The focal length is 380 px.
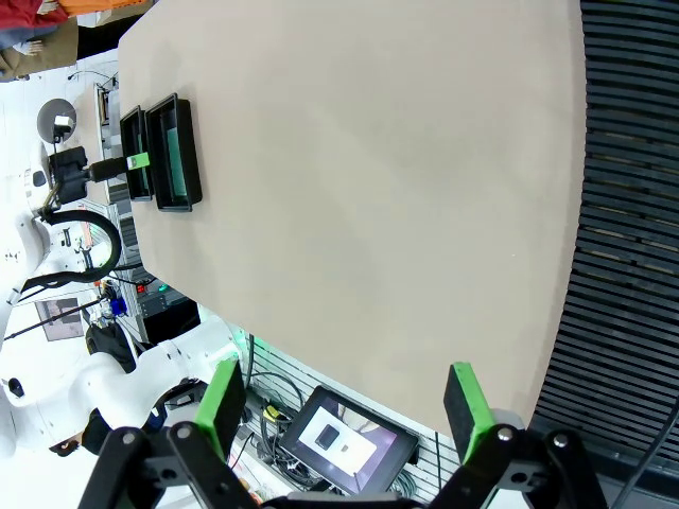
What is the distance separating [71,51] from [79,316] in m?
1.935

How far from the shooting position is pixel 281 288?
498 mm

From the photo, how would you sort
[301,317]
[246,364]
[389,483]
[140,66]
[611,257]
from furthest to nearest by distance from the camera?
[246,364]
[140,66]
[389,483]
[301,317]
[611,257]

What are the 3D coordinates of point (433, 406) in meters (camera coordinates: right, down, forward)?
(0.102, 0.151, 0.378)

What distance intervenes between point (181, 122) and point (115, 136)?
1396mm

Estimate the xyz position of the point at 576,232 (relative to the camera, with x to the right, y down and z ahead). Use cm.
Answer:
(17.2, -2.4, 23.5)

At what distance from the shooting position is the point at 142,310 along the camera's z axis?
5.964ft

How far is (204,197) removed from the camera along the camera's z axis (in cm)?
57.1

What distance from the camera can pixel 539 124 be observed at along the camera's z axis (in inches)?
9.07

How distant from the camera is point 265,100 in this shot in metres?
0.411

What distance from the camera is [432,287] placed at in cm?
33.8

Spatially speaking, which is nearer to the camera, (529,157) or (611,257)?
(611,257)

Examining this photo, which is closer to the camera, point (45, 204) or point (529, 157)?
point (529, 157)

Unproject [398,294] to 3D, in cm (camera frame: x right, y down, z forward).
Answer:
(5.9, 2.8, 36.8)

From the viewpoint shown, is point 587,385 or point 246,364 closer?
point 587,385

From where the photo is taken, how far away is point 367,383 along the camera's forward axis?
1.440ft

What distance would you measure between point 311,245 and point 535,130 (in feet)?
0.891

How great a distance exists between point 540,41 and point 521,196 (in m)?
0.118

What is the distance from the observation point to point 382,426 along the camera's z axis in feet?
2.096

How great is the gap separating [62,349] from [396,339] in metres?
3.138

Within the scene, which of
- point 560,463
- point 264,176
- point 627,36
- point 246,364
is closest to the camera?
point 560,463

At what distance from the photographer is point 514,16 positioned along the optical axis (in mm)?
211

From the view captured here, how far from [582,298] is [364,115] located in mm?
241
